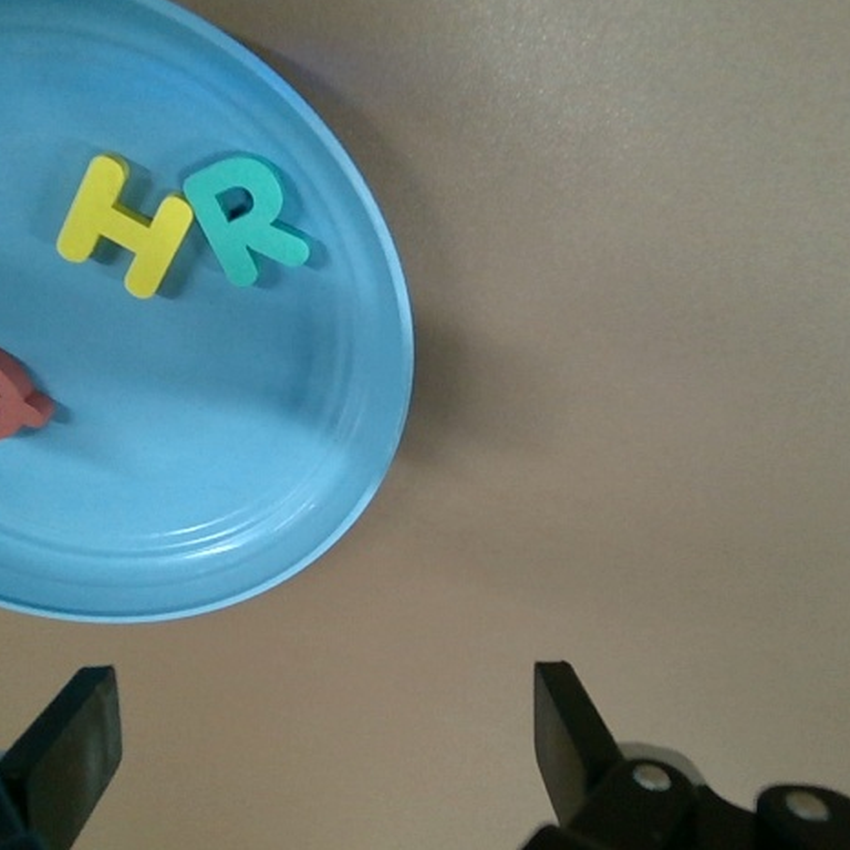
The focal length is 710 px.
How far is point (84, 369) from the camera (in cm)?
22.2
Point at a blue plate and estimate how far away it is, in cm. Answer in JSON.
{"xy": [221, 435], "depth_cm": 23.3}
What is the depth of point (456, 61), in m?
0.19
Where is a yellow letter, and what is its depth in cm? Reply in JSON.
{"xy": [97, 216], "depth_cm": 19.1}
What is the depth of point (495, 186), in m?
0.20
